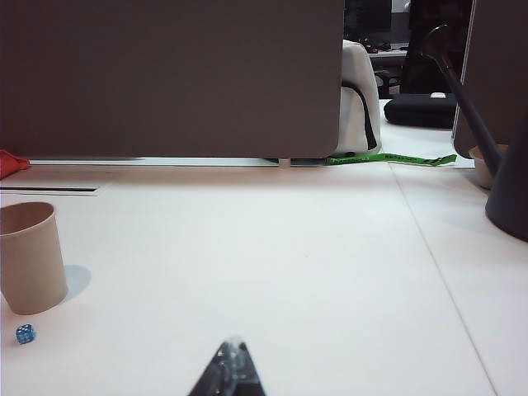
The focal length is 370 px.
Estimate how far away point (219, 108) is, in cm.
67.9
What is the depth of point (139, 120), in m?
0.708
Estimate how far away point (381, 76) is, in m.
3.262
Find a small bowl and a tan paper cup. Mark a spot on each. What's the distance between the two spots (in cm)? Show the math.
Small bowl: pixel (484, 179), depth ≈ 59.4 cm
Tan paper cup: pixel (31, 276), depth ≈ 35.2 cm
Offset across the image ≈ 57.1 cm
Depth offset = 59.4 − 35.2 = 24.2 cm
Straight-line distance = √(offset across the image² + depth offset²) = √(57.1² + 24.2²) = 62.0 cm
